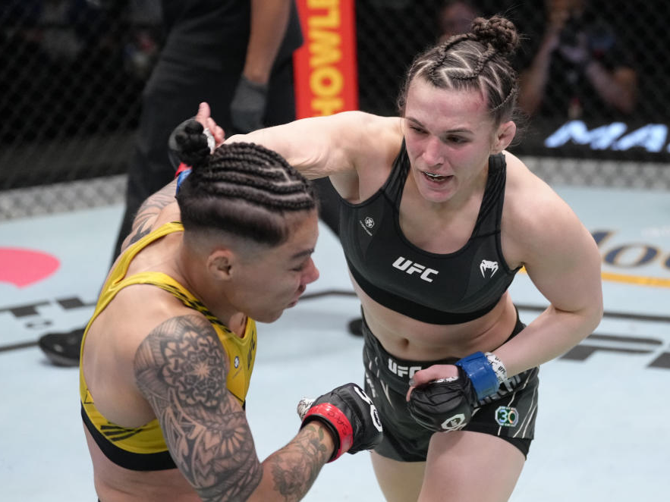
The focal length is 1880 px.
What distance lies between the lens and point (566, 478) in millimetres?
4841

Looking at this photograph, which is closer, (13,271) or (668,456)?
(668,456)

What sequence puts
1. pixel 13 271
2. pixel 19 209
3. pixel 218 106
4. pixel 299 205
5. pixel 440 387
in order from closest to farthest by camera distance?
pixel 299 205 → pixel 440 387 → pixel 218 106 → pixel 13 271 → pixel 19 209

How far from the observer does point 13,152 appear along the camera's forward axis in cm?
1017

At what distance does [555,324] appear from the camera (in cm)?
343

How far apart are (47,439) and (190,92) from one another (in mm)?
1334

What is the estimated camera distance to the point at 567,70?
1014 centimetres

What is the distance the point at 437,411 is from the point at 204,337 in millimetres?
828

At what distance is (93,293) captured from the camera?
7.28 metres

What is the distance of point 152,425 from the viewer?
273cm

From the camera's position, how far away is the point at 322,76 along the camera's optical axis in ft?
27.5

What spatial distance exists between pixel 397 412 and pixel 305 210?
1.30 metres

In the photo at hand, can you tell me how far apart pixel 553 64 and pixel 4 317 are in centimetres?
425

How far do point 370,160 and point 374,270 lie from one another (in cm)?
22

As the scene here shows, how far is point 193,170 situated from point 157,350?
31 cm

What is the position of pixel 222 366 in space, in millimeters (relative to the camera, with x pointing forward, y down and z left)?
(2540, 157, 152)

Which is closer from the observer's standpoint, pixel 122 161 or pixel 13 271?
pixel 13 271

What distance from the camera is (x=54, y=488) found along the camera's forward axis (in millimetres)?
4831

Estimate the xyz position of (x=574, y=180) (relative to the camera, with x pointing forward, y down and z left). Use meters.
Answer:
(9.94, -0.37, -1.27)

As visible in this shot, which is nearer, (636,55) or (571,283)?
(571,283)

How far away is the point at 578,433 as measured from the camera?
527cm

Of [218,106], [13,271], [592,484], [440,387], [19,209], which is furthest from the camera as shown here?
[19,209]

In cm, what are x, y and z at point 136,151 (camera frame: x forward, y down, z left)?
(616, -33, 65)
